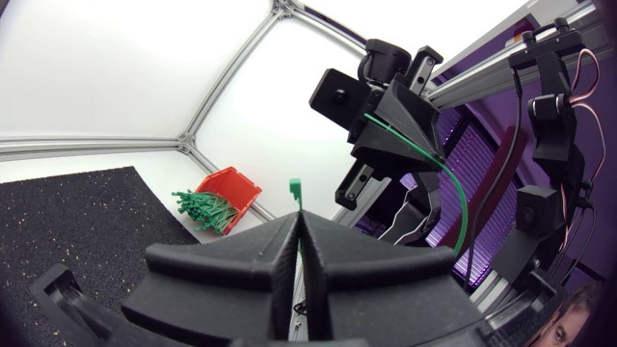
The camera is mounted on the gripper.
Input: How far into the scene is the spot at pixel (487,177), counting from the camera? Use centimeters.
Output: 182.3
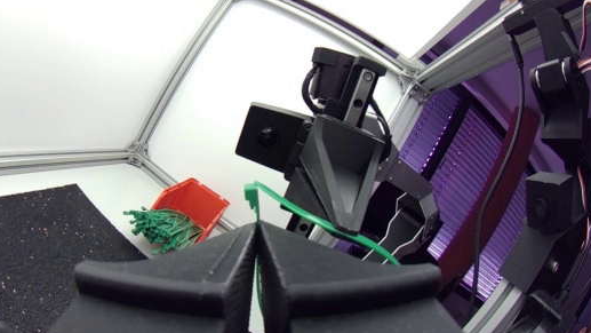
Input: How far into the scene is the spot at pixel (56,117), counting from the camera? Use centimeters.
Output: 43.0
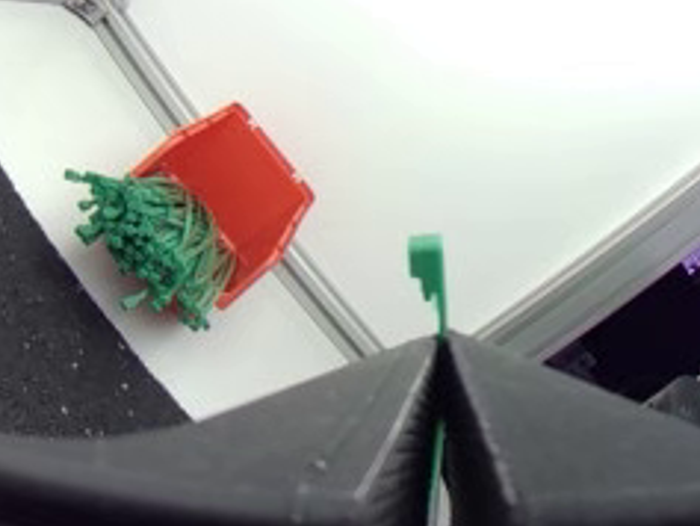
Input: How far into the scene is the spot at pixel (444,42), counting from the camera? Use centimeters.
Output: 78.5
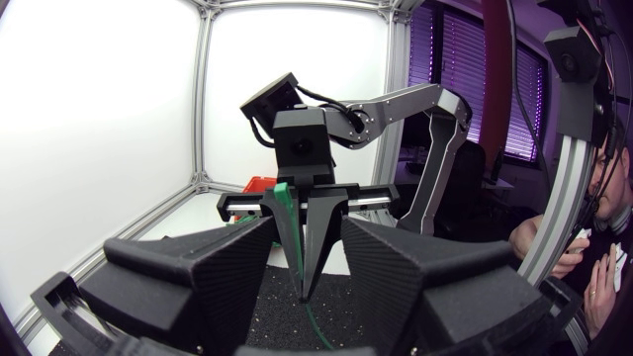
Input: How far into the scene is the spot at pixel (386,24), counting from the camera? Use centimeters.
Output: 66.4
